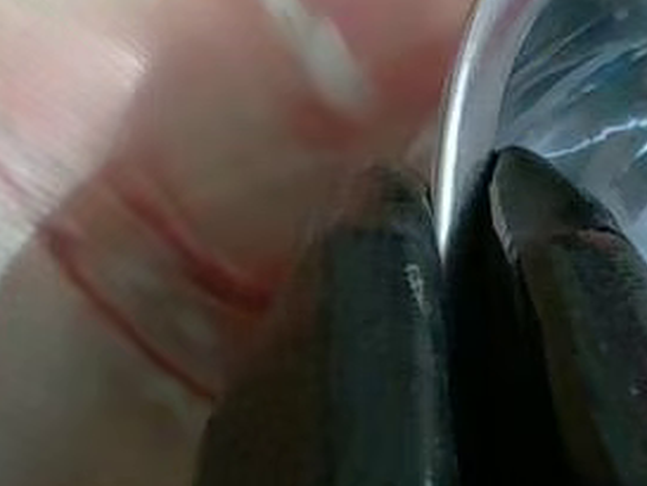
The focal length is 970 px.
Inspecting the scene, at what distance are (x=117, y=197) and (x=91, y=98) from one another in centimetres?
1.4

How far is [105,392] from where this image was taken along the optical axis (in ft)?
0.363

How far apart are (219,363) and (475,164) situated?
0.044 meters

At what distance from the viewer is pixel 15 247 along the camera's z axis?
4.25 inches

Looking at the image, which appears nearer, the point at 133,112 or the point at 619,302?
the point at 619,302

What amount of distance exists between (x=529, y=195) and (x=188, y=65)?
0.067 meters

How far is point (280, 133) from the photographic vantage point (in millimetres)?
147

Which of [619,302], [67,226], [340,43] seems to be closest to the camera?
[619,302]

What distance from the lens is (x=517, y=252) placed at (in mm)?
75

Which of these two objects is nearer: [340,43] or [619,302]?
[619,302]

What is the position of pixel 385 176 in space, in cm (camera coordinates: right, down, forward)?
(0.6, -0.7, 9.8)

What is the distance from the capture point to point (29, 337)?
10.6 centimetres

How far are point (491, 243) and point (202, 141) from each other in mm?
63

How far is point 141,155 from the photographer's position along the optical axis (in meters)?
0.126

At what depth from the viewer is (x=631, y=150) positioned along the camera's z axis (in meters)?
0.182

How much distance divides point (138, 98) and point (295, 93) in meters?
0.032

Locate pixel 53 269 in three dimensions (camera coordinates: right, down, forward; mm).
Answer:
(-30, 3, 110)

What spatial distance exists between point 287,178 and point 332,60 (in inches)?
1.12

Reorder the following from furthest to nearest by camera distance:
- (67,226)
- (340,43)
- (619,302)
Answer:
1. (340,43)
2. (67,226)
3. (619,302)

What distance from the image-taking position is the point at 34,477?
101 mm

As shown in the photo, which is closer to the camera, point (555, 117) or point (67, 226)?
point (67, 226)

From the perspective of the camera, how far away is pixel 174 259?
124mm

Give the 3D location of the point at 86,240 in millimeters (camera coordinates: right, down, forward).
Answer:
(-28, 0, 115)
